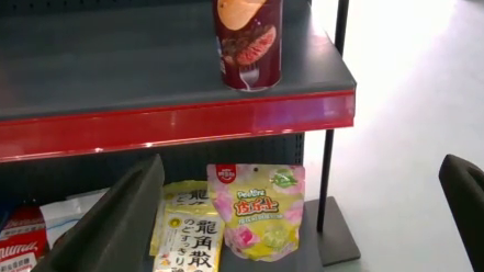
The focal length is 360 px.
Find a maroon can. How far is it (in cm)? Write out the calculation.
Location: (247, 2)
Opposite edges: (217, 36), (281, 36)
Span in the image = 281 − 217 = 64 px
Physical span ≈ 6.2 cm
Depth = focal length × physical span / span in the image = 360 × 6.2 / 64 = 34.9 cm
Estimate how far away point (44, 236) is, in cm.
72.6
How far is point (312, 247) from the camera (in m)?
0.769
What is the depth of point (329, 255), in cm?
135.2
